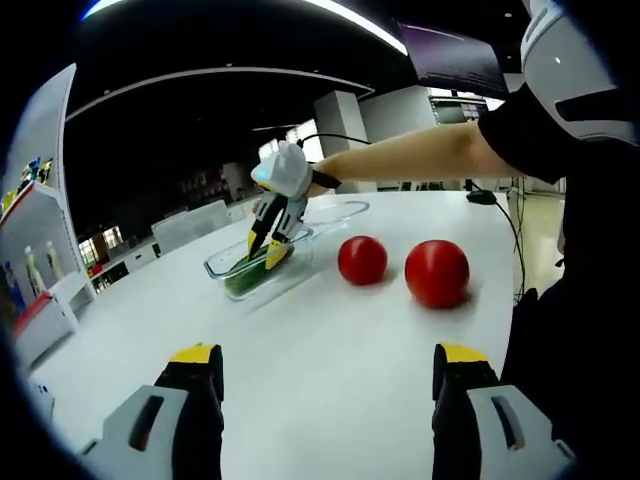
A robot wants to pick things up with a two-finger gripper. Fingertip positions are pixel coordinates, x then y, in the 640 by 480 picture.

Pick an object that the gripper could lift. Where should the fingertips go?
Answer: [[400, 267], [473, 269]]

